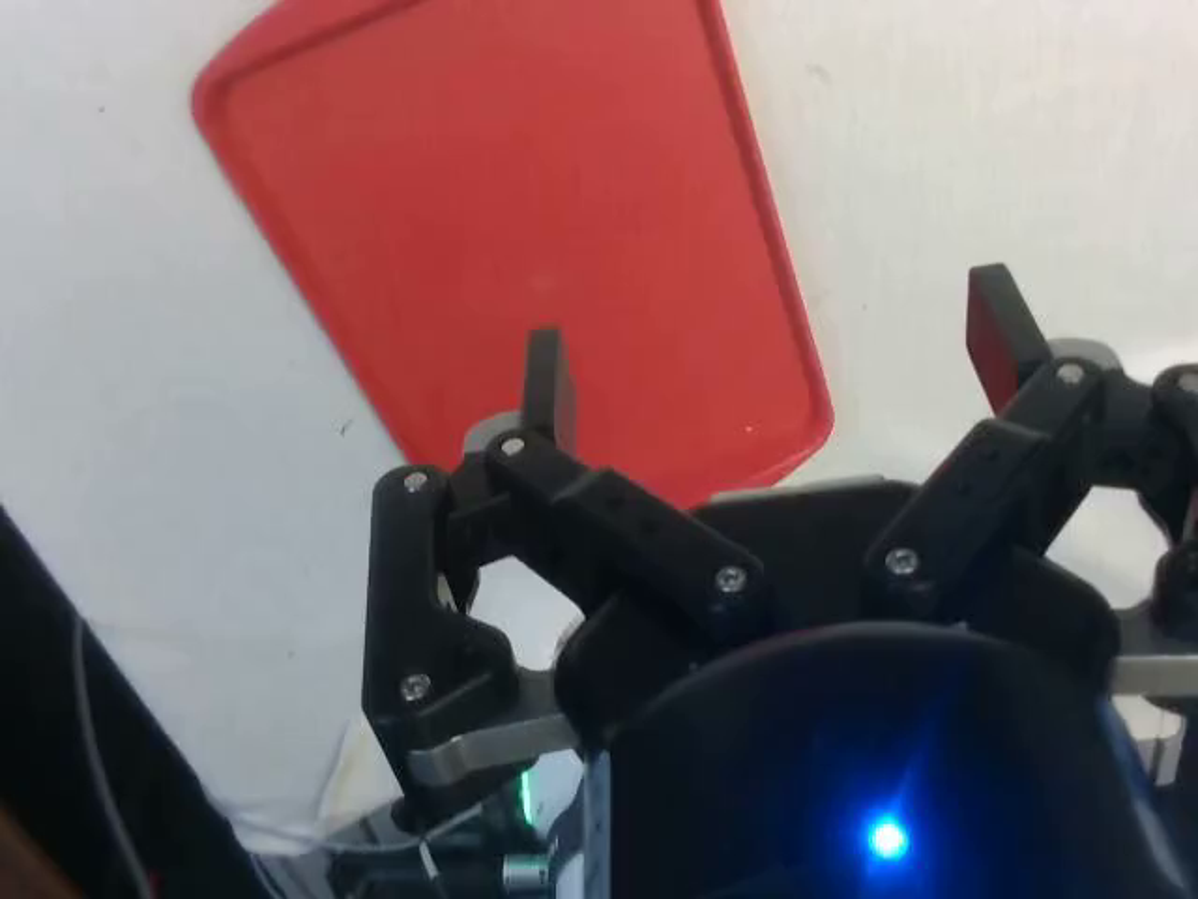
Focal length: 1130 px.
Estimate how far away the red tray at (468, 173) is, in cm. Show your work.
Physical span: about 25.8 cm
Edges: (309, 302), (764, 175)
Span in pixels = sqrt((764 - 309)^2 + (302 - 175)^2) = 472 px
Depth = focal length * physical span / span in pixels = 1130 * 25.8 / 472 = 61.8 cm
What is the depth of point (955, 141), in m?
0.613
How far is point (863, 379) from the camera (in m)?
0.712
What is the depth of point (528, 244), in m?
0.630
